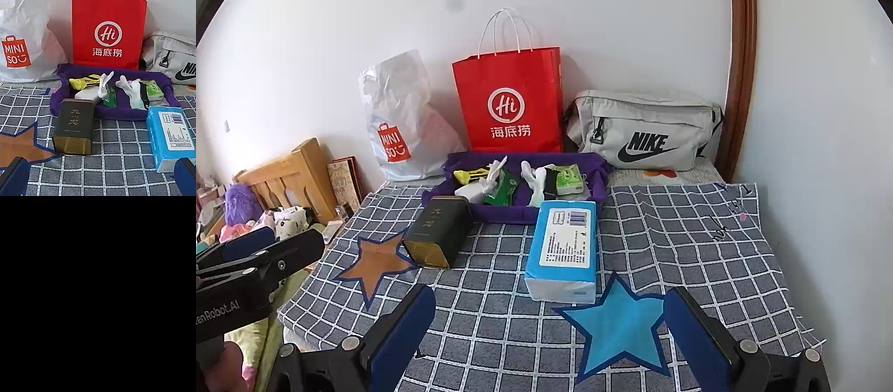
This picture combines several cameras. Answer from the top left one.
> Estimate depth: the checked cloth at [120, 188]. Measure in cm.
I'd say 33.0 cm.
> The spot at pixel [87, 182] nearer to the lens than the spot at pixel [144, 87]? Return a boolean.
True
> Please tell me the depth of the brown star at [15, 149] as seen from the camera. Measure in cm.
The brown star at [15, 149] sits about 38.3 cm away.
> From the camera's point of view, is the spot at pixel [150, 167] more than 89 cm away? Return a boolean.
False
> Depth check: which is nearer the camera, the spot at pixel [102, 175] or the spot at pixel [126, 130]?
Closer: the spot at pixel [102, 175]
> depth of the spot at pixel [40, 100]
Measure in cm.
Around 52.6 cm.
